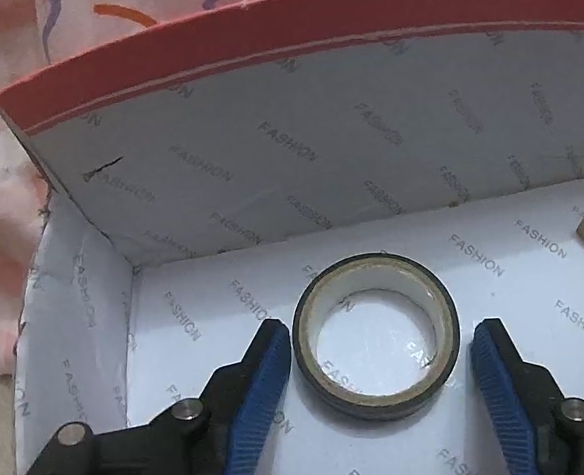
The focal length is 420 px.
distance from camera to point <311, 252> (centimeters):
15.0
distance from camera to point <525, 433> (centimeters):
6.7
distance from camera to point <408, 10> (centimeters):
8.4
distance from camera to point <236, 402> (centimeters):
8.6
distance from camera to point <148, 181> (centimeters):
12.5
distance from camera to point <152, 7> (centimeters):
11.2
